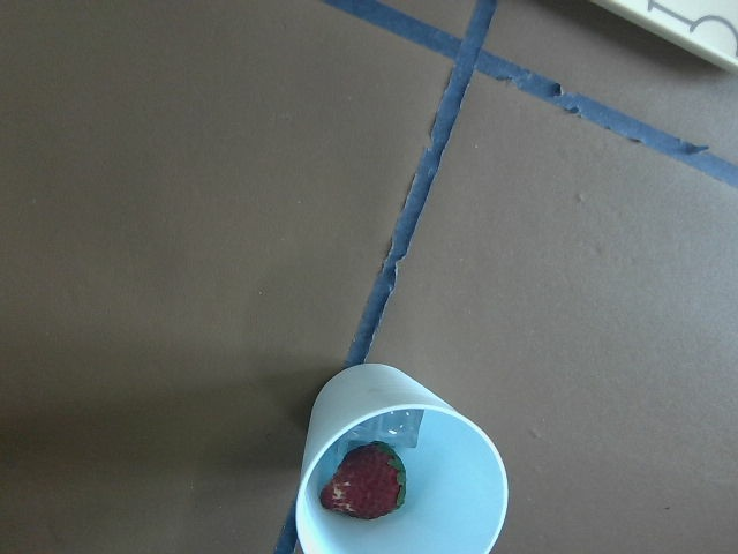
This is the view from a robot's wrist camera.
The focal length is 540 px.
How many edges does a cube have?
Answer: Twelve
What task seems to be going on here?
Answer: Putting items into a cup, or taking them out
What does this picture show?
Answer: A pale cup holding a red strawberry and a clear plastic-looking item stands on a brown surface marked with strips of blue tape, with part of a white object in the top right corner.
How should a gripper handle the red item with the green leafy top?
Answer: Grip it gently, in case it is soft enough to be squashed or marked.
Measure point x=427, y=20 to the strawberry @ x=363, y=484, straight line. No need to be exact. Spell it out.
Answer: two hundred twelve millimetres
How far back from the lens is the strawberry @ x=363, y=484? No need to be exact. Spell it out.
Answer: two hundred forty millimetres
